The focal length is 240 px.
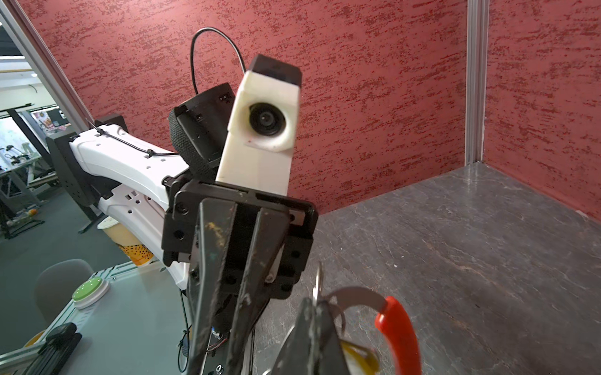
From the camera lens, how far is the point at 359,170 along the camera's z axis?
75.4 cm

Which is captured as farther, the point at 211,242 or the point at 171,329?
the point at 171,329

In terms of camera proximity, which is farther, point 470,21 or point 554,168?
point 470,21

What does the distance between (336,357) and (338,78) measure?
65.2cm

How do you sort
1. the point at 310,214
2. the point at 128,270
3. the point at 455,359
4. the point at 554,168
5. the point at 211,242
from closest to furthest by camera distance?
the point at 211,242 → the point at 310,214 → the point at 455,359 → the point at 554,168 → the point at 128,270

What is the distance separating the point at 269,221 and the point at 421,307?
1.341 feet

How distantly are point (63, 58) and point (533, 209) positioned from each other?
44.13 inches

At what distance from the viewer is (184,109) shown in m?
0.22

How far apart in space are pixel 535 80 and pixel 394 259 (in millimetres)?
490

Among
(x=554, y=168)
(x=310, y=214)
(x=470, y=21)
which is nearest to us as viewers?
(x=310, y=214)

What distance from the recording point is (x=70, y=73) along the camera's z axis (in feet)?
1.90

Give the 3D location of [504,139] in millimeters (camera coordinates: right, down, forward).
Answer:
(565, -124, 636)

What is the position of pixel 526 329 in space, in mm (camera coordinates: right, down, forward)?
(339, 200, 355)

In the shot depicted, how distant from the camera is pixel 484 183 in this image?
638 millimetres

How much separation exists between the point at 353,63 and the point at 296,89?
57.3 cm

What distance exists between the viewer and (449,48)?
2.034ft

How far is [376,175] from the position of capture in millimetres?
769

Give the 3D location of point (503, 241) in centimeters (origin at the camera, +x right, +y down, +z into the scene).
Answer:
(42.0, 10.4, 48.2)

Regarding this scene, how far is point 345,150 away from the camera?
721 mm

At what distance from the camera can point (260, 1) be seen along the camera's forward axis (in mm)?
541

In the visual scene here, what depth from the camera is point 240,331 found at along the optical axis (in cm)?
10.8

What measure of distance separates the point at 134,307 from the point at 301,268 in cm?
67.3
